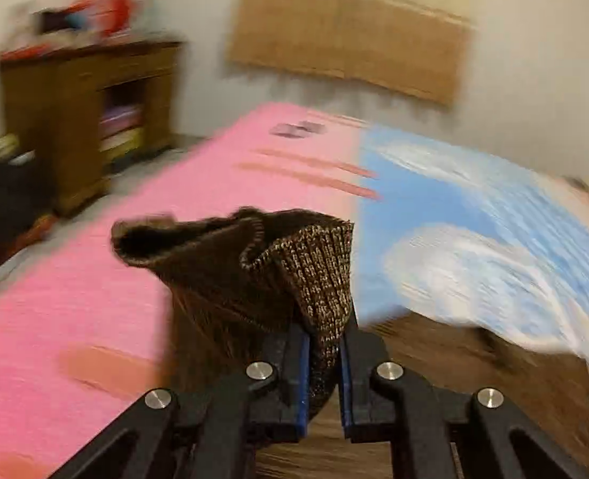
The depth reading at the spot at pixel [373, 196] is 60 cm.
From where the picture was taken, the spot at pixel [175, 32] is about 182 cm away.
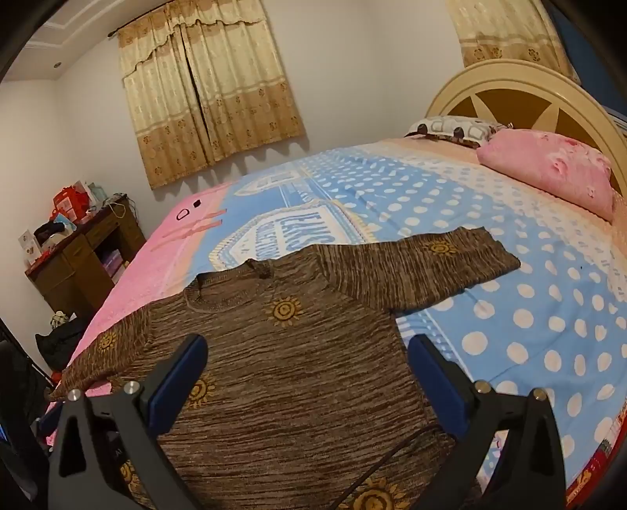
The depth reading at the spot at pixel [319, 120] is 194 cm.
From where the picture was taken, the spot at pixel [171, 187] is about 197 cm away.
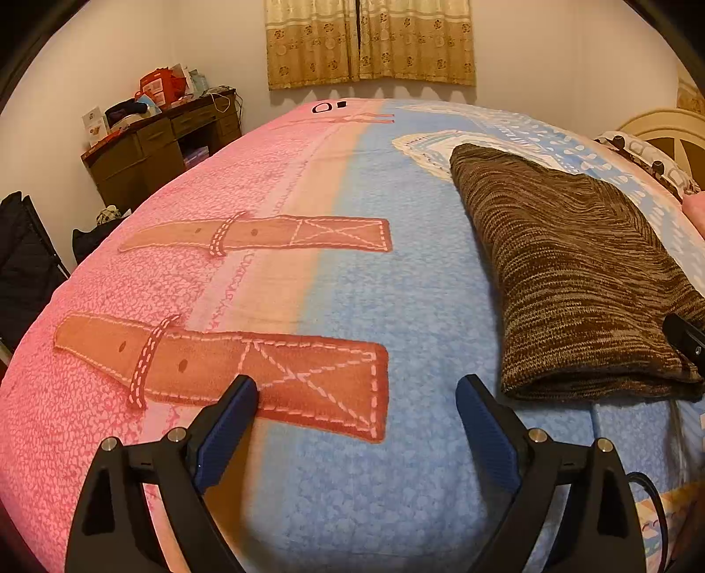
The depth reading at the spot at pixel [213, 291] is 15 cm.
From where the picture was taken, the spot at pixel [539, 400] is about 9 cm away.
